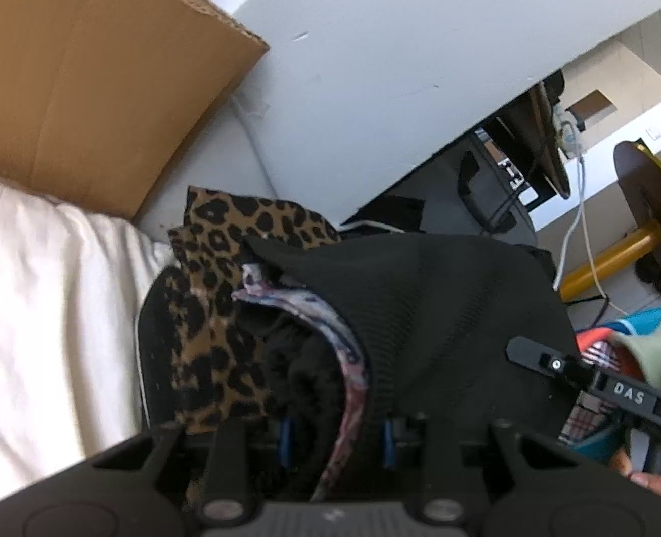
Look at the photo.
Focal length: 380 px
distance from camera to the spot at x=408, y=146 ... 35.3 centimetres
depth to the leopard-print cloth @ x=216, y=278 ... 23.3 centimetres
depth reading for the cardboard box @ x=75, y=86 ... 19.2 centimetres
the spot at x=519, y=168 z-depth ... 69.5 centimetres
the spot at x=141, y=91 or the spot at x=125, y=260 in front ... The spot at x=141, y=91
